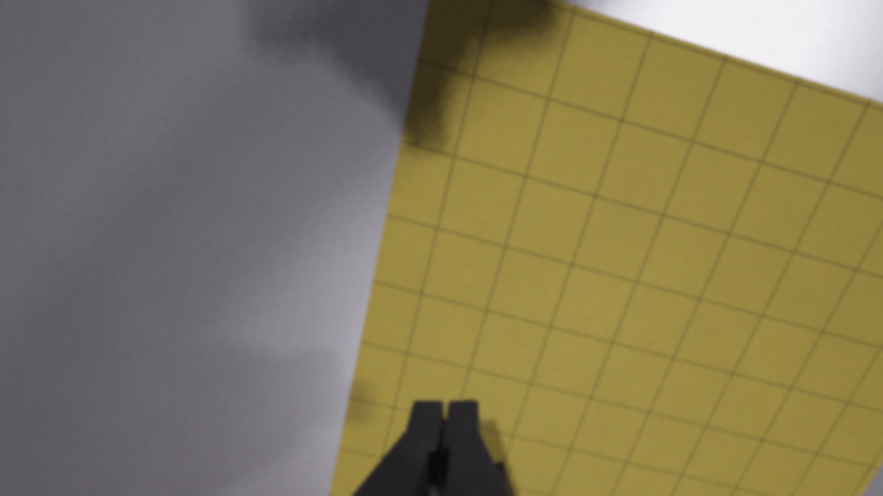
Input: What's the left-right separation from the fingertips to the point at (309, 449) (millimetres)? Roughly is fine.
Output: left by 91 millimetres
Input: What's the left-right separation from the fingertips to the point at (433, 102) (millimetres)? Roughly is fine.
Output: left by 13 millimetres
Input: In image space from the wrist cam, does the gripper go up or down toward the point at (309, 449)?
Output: down
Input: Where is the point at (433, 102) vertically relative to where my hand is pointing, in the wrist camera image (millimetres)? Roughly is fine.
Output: up by 90 millimetres
